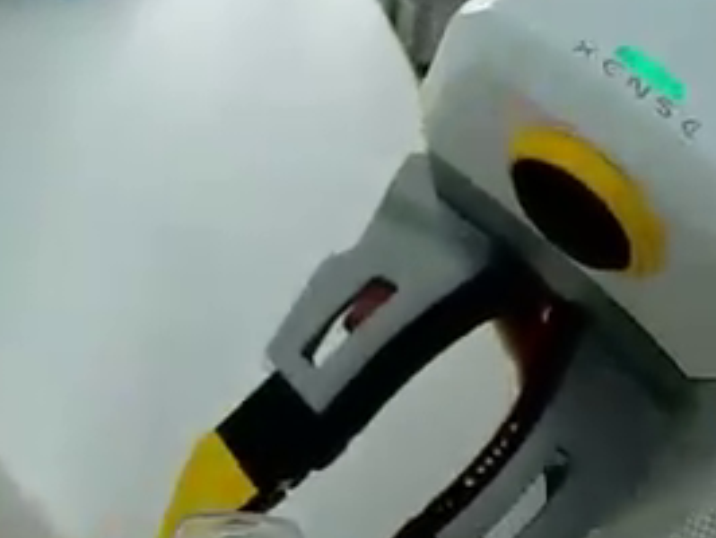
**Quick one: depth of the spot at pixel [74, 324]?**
25.8 centimeters

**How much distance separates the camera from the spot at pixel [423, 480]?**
23.9 centimeters

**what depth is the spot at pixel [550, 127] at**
7.3 centimeters

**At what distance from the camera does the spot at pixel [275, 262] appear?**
30.8 centimeters

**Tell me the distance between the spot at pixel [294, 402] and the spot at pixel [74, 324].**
17.9 centimeters

